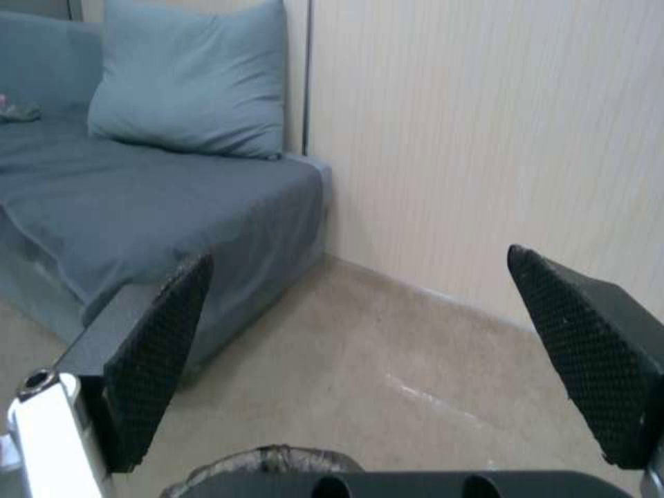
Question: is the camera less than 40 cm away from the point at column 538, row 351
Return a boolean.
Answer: False

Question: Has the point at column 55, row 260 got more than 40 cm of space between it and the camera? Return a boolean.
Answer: True

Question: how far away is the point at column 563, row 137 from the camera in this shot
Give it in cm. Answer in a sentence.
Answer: The camera is 93 cm from the point at column 563, row 137.

